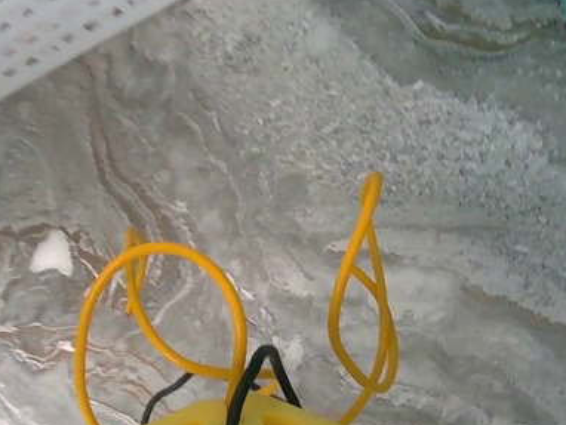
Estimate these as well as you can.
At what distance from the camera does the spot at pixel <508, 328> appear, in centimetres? Looks like 15 centimetres.
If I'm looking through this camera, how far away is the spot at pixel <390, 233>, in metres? Estimated at 0.17 metres.
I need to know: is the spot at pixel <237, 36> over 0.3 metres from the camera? no
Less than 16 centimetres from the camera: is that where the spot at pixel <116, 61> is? no
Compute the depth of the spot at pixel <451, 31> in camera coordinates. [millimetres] Roughly 183 millimetres from the viewpoint.
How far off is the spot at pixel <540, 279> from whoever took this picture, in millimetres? That's 153 millimetres.
